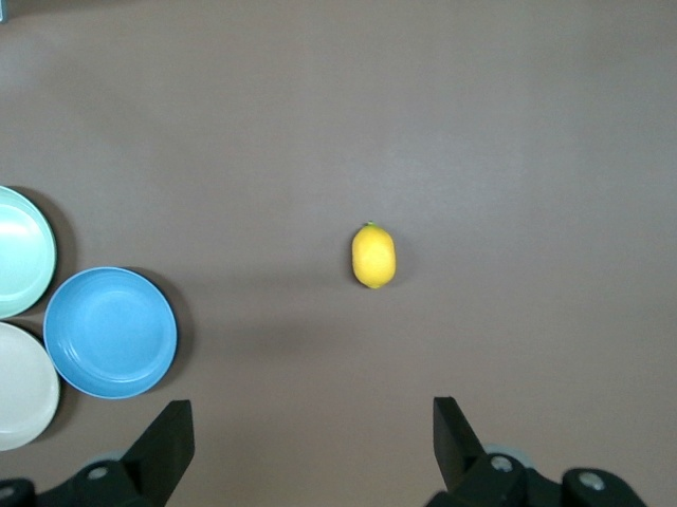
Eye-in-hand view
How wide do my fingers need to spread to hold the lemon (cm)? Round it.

6

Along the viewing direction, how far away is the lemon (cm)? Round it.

55

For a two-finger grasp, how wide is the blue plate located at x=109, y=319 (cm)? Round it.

20

